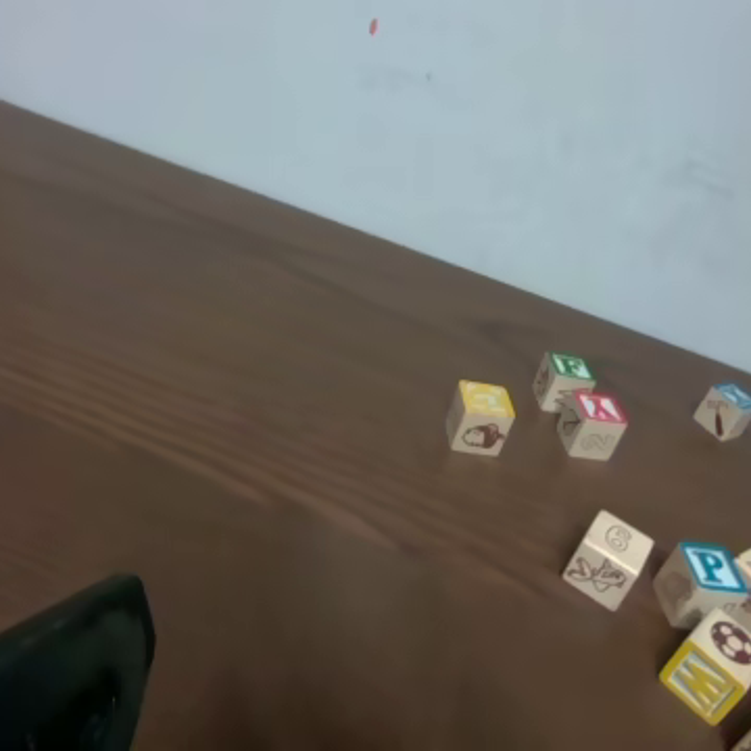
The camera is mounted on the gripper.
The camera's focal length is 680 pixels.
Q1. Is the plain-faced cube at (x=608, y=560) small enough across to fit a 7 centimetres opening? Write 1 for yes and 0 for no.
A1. 1

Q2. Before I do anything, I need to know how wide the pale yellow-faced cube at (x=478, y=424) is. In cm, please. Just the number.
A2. 3.6

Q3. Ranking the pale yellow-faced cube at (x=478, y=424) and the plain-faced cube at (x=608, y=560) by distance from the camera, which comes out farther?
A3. pale yellow-faced cube

